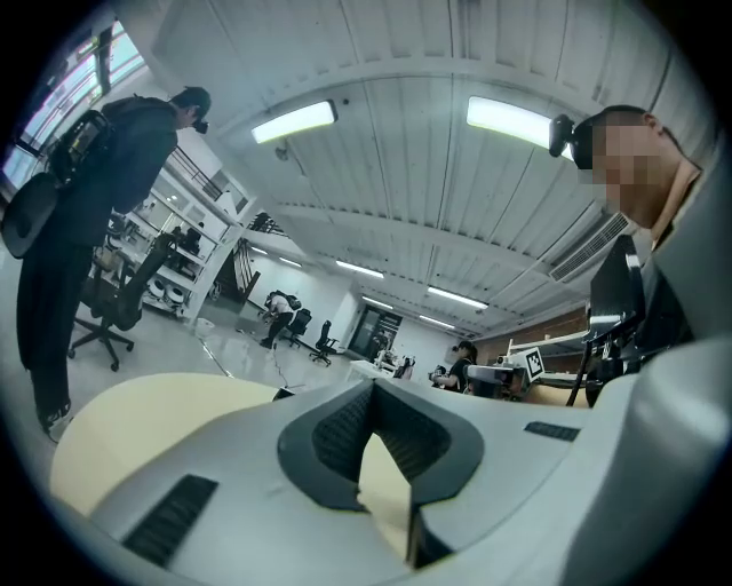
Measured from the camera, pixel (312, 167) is 2.059 m away.
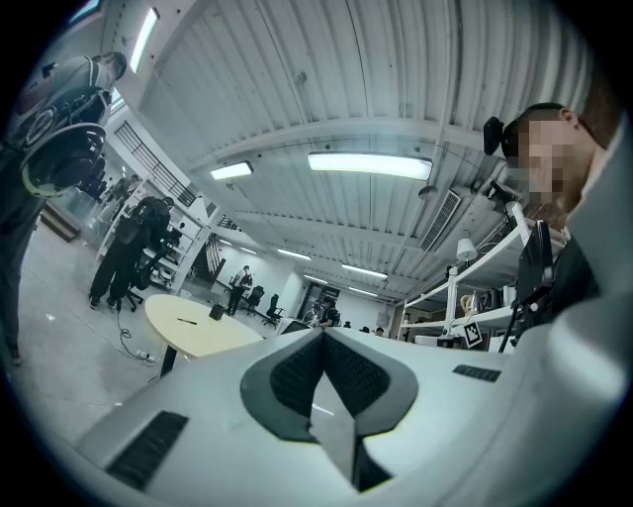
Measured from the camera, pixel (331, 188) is 2.219 m away.
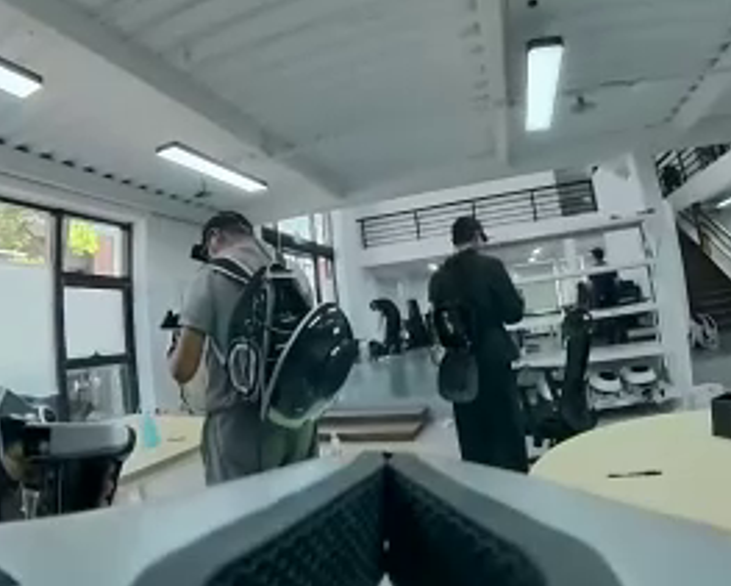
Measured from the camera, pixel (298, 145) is 3.634 m away.
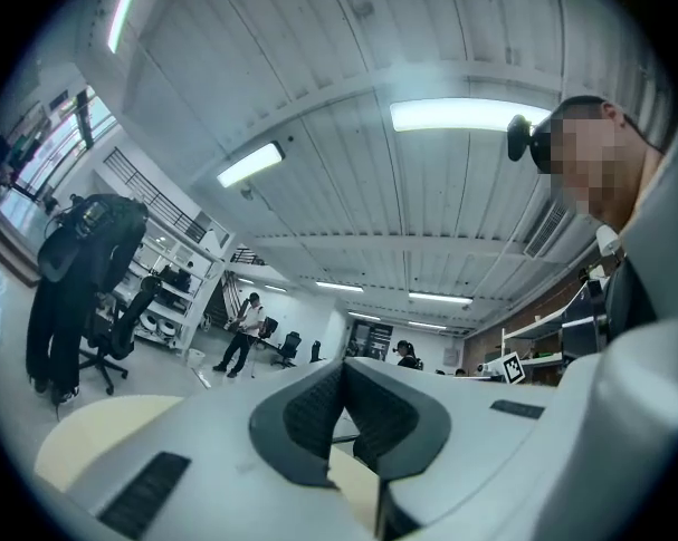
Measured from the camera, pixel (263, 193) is 2.356 m away.
